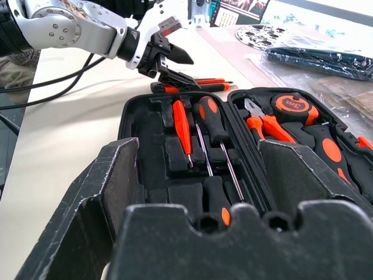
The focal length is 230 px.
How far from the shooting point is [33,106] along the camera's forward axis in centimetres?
35.7

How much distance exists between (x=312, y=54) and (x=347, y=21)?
0.471 meters

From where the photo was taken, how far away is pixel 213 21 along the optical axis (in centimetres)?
106.6

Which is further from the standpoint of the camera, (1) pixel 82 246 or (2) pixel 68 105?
(2) pixel 68 105

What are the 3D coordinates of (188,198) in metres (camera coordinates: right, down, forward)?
(0.005, 0.057, 0.219)

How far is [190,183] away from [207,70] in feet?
1.000

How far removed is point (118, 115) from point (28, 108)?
14.1 centimetres

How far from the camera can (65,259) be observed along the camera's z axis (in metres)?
0.056

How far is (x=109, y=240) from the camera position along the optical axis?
0.066 metres

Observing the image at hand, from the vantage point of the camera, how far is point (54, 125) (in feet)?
1.074

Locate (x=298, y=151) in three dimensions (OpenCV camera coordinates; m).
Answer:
(0.037, 0.004, 0.074)

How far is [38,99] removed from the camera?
361 mm

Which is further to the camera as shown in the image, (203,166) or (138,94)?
(138,94)

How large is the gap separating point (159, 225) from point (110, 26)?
306 mm

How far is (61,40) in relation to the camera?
276 millimetres

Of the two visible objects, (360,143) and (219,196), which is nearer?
(219,196)

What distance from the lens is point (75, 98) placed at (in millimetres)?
379
